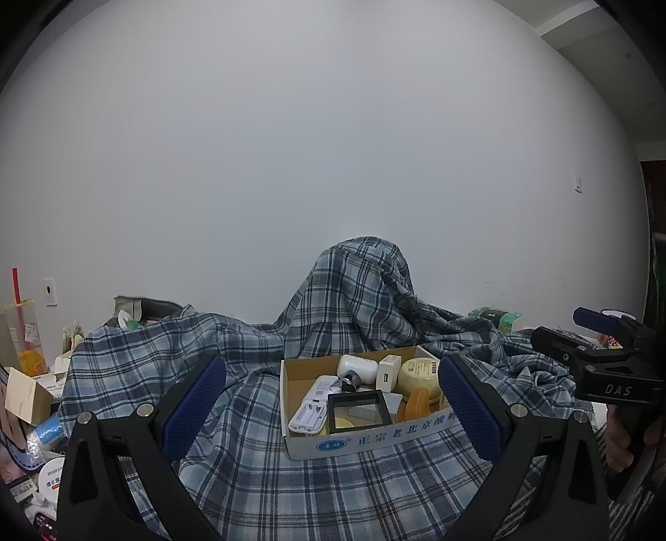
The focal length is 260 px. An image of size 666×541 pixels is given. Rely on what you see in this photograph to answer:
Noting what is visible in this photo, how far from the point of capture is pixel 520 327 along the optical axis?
1.616 feet

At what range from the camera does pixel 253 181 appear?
526 millimetres

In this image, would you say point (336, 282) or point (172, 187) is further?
point (172, 187)

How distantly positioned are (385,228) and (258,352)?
0.394 metres

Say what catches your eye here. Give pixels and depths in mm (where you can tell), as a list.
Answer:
- white charger [389,373]: 328 mm
- blue plaid cloth [258,470]: 206 mm
- white remote [312,410]: 289 mm
- shallow cardboard box [366,437]: 232 mm
- black-framed square [359,410]: 297 mm
- drink cup [25,337]

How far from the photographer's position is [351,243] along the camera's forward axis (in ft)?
1.531

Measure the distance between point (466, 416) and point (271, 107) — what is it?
0.662 m

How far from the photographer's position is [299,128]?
522 mm

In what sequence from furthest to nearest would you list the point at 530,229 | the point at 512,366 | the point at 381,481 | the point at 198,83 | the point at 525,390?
the point at 530,229
the point at 198,83
the point at 512,366
the point at 525,390
the point at 381,481

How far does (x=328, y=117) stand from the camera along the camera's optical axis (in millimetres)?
528

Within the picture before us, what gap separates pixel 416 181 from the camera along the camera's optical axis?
586 millimetres

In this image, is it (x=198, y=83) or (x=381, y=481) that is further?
(x=198, y=83)

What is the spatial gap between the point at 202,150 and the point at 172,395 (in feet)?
1.971

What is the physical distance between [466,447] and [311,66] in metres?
0.829

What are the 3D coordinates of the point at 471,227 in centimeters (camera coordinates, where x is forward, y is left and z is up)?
(62.9, -38.9, 14.8)

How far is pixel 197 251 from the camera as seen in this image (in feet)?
1.727

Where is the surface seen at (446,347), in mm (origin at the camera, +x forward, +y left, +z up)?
(448, -221, -129)

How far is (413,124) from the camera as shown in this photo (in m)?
0.561
